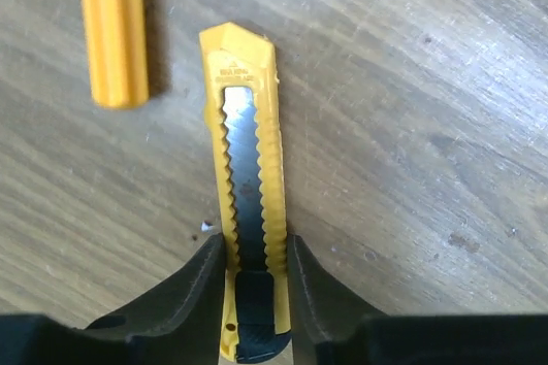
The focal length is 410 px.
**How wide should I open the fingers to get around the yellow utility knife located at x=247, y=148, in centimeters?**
2.2 cm

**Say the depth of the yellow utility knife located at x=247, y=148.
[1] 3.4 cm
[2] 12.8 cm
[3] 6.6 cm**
2

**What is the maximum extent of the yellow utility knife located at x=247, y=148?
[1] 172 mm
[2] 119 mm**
2

